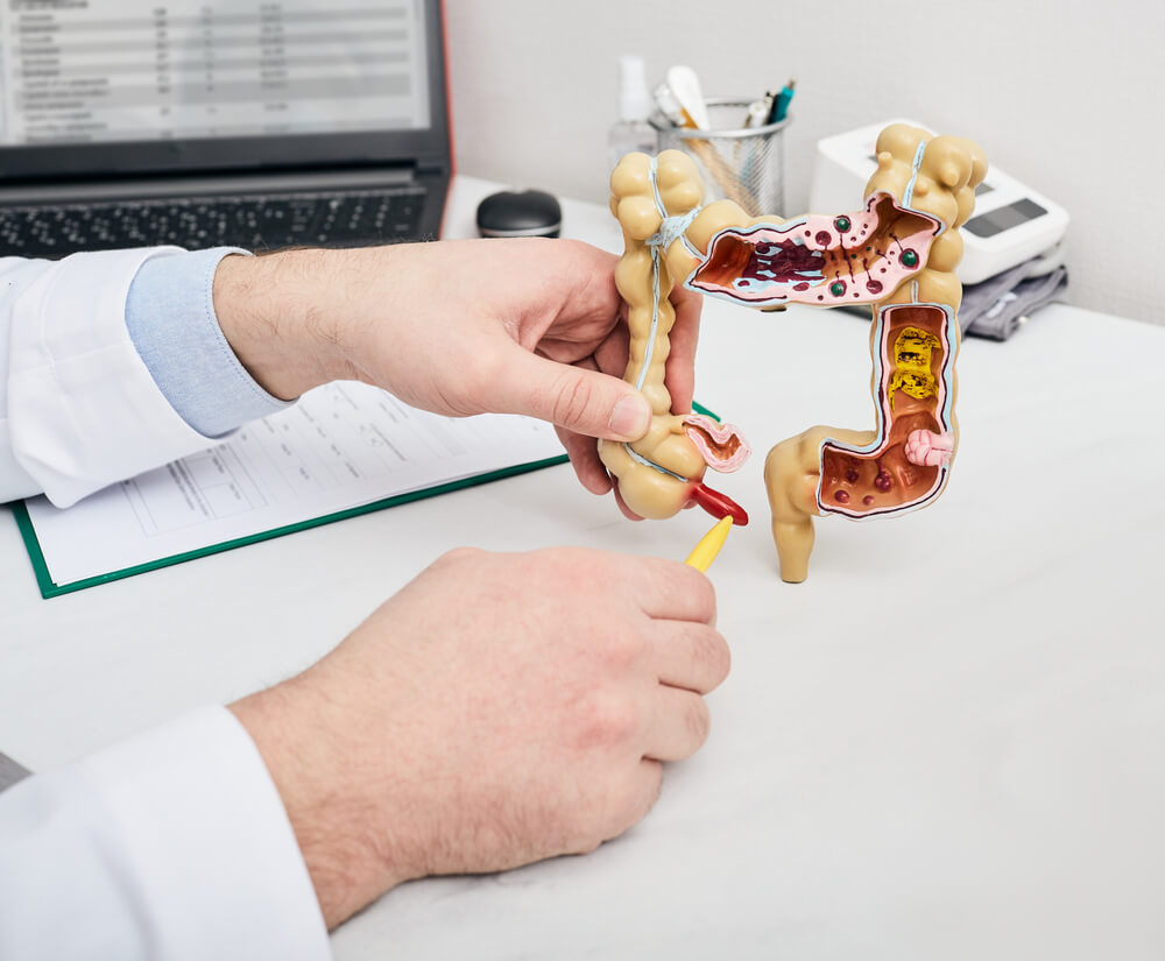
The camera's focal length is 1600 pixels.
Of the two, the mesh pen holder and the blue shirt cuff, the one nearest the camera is the blue shirt cuff.
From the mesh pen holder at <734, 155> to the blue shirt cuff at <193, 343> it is 362 millimeters.
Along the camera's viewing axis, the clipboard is 832 millimeters out.
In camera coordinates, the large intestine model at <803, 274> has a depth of 671 millimeters.
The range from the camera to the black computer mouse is 1038 millimeters.
